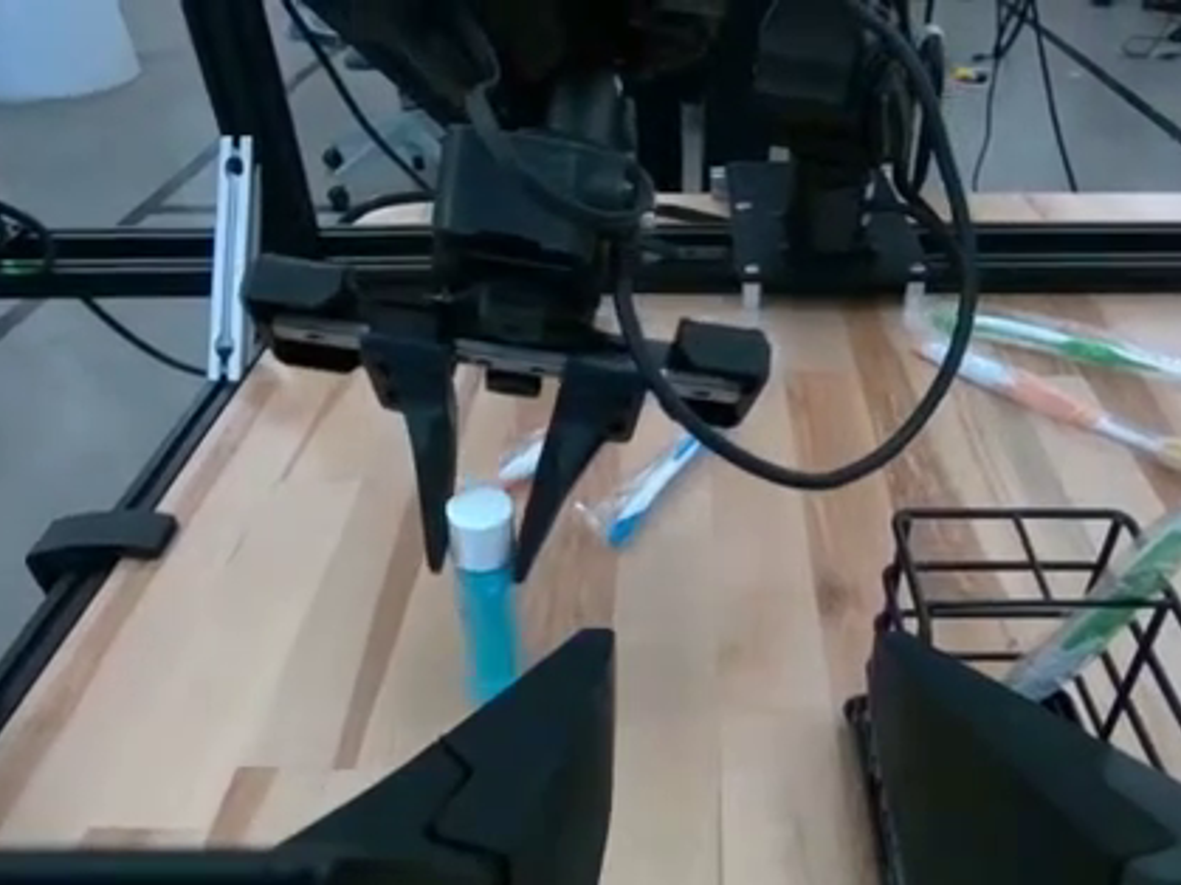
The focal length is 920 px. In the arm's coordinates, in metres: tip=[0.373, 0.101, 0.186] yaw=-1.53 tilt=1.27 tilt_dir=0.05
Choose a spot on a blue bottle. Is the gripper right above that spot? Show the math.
Blue bottle: pixel (477, 511)
Spot straight below the gripper: below the image
Error right in the image ≈ -0.074 m
Error up in the image ≈ 0.167 m
Image right, in the arm's axes = (cos(yaw), sin(yaw)) = (cos(-1.53), sin(-1.53)) = (0.041, -0.999)
Image up, in the arm's axes = (-sin(yaw), cos(yaw)) = (0.999, 0.041)
Move = error right × image right + error up × image up = -0.074 × (0.041, -0.999) + 0.167 × (0.999, 0.041) = (0.164, 0.081) m
Target = tip + move = (0.373, 0.101) + (0.164, 0.081) = (0.537, 0.182) m
Length of the move = √(0.164² + 0.081²) = 0.183 m
Lined up (within 0.02 m)? 0.183 ≥ 0.02, so no
